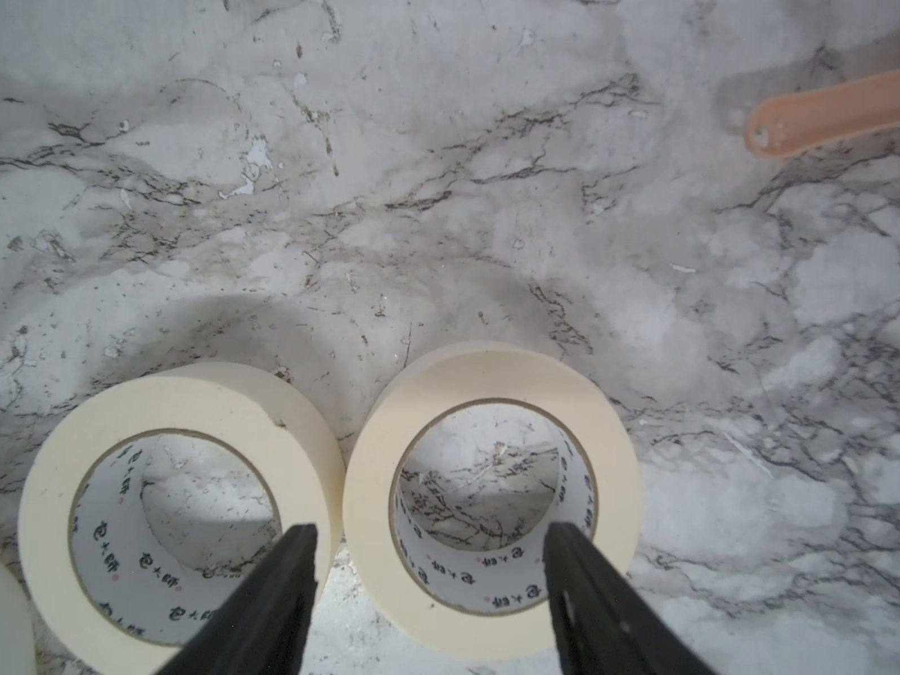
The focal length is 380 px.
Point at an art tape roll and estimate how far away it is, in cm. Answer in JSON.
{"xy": [466, 601], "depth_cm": 14.9}
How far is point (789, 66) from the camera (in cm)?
16.8
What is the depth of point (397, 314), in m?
0.171
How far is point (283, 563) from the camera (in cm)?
7.9
